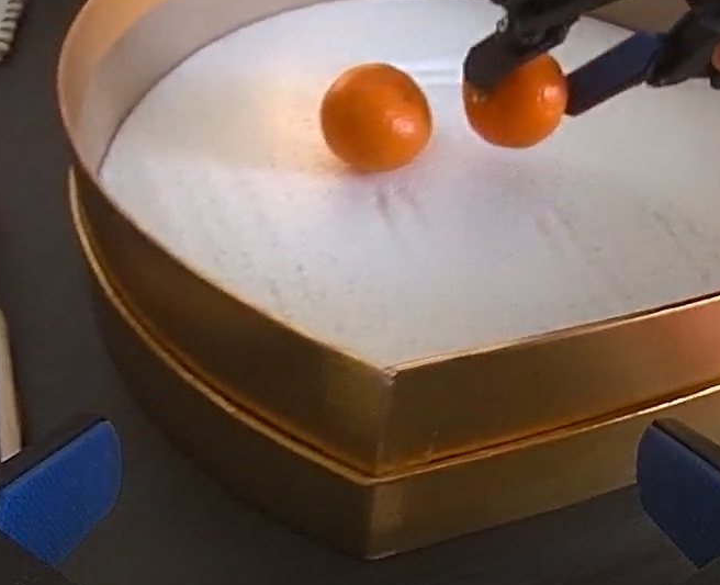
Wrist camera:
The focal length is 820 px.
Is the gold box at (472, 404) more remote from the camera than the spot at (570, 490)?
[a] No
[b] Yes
[a]
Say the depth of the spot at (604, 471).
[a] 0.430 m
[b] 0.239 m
[b]
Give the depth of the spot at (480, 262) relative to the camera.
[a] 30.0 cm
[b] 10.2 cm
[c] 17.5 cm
[a]
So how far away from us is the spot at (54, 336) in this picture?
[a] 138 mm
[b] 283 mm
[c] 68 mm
[b]
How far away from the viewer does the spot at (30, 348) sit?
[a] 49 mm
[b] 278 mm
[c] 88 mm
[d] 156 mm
[b]
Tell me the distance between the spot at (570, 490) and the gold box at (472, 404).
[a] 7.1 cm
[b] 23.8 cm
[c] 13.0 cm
[a]
